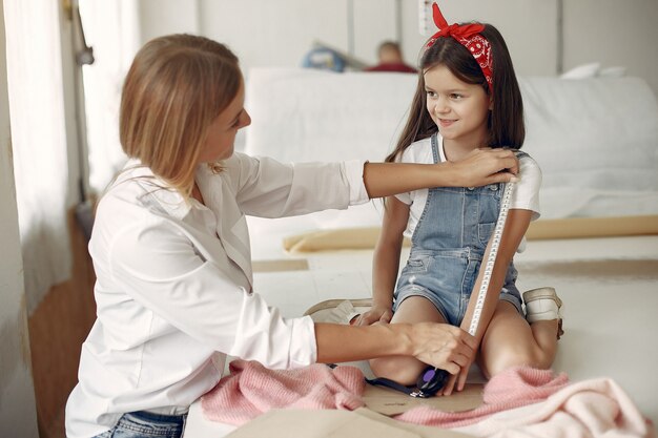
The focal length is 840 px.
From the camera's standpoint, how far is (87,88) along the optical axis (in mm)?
3604

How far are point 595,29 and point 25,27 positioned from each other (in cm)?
300

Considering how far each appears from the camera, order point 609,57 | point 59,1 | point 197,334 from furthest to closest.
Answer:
point 609,57 > point 59,1 > point 197,334

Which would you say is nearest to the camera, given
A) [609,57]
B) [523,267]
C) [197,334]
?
[197,334]

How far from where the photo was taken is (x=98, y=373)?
136 centimetres

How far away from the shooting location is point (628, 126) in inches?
131

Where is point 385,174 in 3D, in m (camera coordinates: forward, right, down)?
(1.66, 0.11, -0.09)

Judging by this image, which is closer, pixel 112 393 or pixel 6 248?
pixel 112 393

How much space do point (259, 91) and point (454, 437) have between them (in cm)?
239

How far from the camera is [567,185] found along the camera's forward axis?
318 centimetres

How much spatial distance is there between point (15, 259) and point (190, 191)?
531 mm

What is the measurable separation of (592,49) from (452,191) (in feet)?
9.90

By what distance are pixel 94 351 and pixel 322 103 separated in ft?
6.85

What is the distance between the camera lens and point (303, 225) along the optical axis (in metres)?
2.85

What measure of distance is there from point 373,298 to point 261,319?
0.58 metres

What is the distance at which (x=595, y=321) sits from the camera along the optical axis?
5.87 feet

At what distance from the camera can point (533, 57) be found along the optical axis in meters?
4.53

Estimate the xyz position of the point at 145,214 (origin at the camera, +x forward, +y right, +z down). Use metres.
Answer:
(1.25, -0.27, -0.01)

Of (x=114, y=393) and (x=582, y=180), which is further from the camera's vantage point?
(x=582, y=180)

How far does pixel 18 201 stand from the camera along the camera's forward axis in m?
2.23

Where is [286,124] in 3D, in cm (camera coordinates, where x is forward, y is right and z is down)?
(329, -17, -37)

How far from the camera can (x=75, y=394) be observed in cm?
141

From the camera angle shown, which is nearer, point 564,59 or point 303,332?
point 303,332
